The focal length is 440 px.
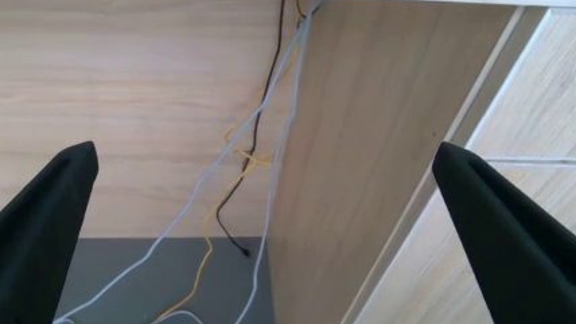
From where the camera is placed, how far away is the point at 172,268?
3.631 feet

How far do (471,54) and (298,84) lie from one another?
50.6 centimetres

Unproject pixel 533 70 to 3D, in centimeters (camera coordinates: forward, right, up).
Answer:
(35.0, 17.8, 6.7)

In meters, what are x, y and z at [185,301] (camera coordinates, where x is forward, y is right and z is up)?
(1.060, -0.257, -0.347)

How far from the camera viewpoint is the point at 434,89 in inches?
15.71

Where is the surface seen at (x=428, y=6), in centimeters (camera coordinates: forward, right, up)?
(41.2, 12.1, 13.7)

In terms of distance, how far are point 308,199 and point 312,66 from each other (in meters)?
0.229

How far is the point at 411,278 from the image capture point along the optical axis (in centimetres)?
49.9

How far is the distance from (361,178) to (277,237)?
20.89 inches

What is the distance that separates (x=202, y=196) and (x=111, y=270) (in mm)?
308

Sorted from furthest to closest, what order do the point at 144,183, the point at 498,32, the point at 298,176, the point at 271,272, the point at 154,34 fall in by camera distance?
1. the point at 271,272
2. the point at 144,183
3. the point at 298,176
4. the point at 154,34
5. the point at 498,32

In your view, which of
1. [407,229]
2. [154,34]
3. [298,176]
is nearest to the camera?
[407,229]

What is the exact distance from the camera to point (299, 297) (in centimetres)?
83.9

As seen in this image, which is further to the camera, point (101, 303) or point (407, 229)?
point (101, 303)

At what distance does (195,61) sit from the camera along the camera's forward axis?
81.0cm

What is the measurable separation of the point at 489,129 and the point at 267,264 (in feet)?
2.785

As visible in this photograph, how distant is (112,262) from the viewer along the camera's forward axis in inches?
42.93

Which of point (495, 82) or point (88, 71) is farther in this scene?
point (88, 71)

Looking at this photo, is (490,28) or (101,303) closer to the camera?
(490,28)

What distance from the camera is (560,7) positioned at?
1.014ft

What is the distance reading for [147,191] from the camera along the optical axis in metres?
1.041

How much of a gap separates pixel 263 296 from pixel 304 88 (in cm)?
56.4

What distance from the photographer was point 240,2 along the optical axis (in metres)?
0.752
